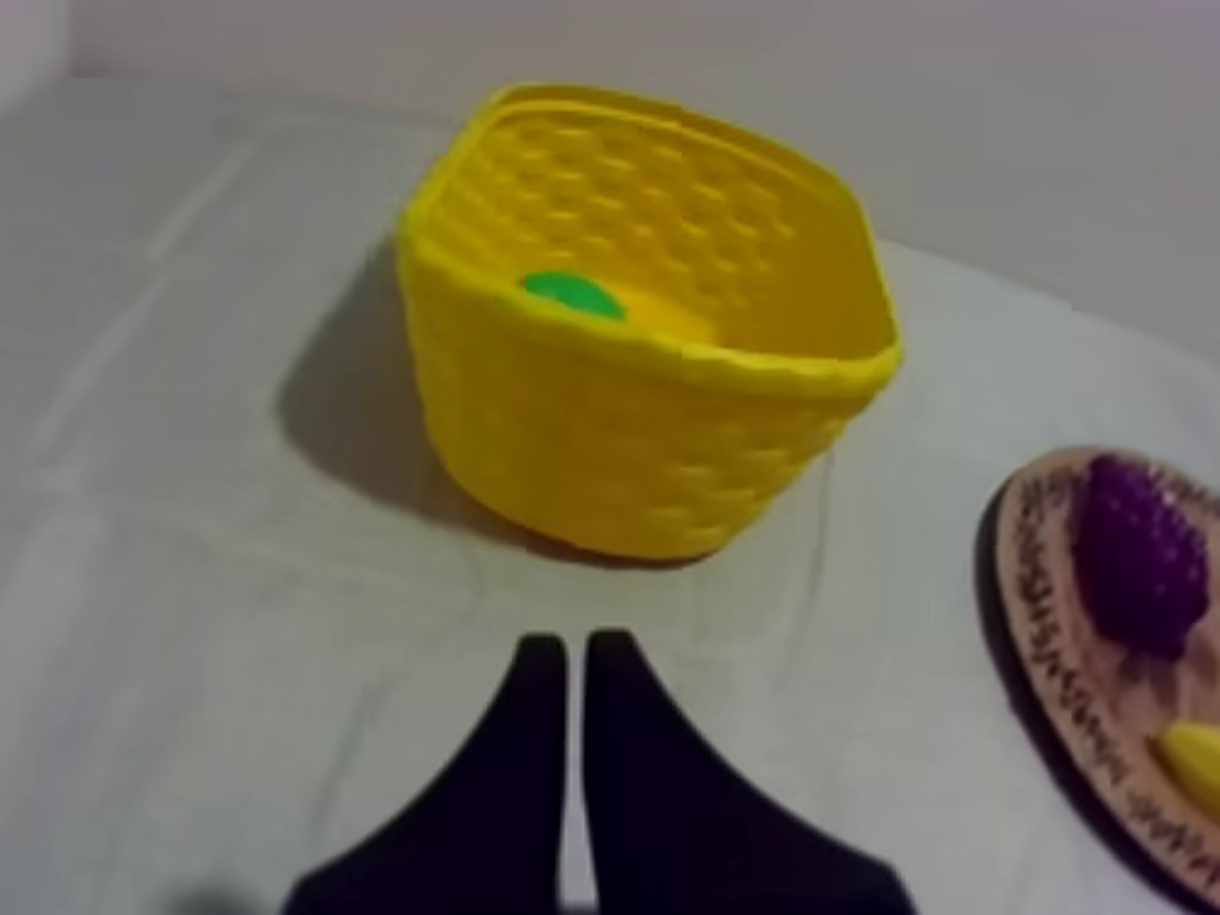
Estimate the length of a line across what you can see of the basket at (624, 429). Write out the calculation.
Physical size ≈ 17.4 cm
Edges: (405, 213), (838, 429)
Apparent size = √((838 − 405)² + (429 − 213)²) = 484 px
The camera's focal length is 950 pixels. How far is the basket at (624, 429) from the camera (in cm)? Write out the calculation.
Depth = focal length × physical size ÷ apparent size = 950 × 17.4 ÷ 484 = 34.2 cm
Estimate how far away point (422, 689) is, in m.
0.318
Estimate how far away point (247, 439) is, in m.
0.387
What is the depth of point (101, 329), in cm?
41.7
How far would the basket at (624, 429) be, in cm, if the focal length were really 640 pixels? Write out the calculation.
Depth = focal length × physical size ÷ apparent size = 640 × 17.4 ÷ 484 = 23.0 cm
